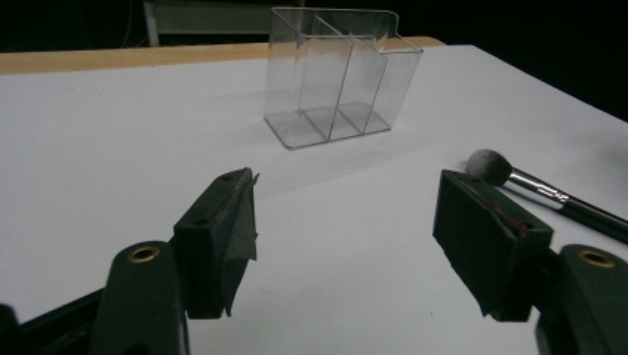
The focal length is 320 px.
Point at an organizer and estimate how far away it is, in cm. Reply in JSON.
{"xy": [342, 62], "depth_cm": 24.9}
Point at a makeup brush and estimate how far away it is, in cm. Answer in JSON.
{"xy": [489, 166], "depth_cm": 29.4}
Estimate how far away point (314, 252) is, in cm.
21.4
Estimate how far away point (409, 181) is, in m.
0.289
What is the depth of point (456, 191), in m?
0.087
